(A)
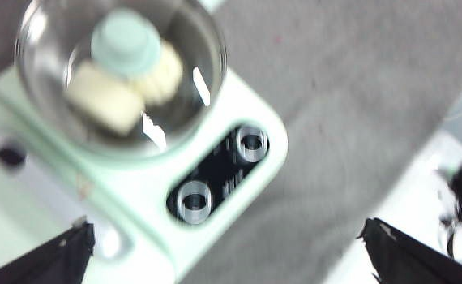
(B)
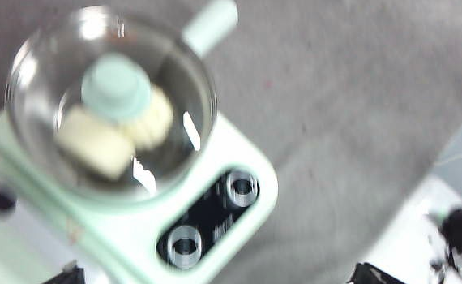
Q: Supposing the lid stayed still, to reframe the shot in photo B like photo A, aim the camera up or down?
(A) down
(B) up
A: A
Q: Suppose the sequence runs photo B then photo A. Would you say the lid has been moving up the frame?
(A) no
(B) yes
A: B
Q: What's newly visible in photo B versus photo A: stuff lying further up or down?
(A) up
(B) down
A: A
